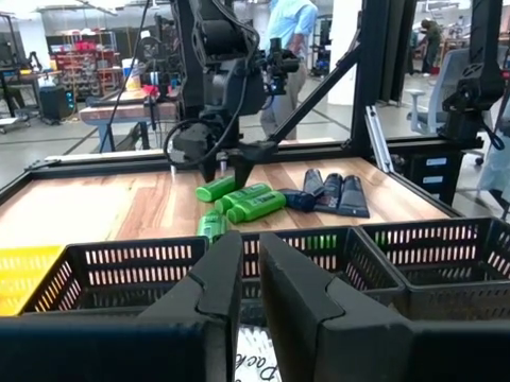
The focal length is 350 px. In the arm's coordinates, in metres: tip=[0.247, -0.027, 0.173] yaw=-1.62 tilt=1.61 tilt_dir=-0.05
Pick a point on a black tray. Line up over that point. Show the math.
Black tray: at (477, 270)
Going straight down, the gripper lands: below the picture
Offset right in the picture ≈ 0.303 m
Offset up in the picture ≈ 0.277 m
Picture right, in the arm's axes = (cos(yaw), sin(yaw)) = (cos(-1.62), sin(-1.62)) = (-0.049, -0.999)
Picture up, in the arm's axes = (-sin(yaw), cos(yaw)) = (0.999, -0.049)
Move = offset right · picture right + offset up · picture up = 0.303 · (-0.049, -0.999) + 0.277 · (0.999, -0.049) = (0.262, -0.316) m
New position = tip + move = (0.247, -0.027) + (0.262, -0.316) = (0.509, -0.343) m
Length of the move = √(0.262² + (-0.316)²) = 0.410 m
Lined up already (within 0.02 m)? 0.410 ≥ 0.02, so no
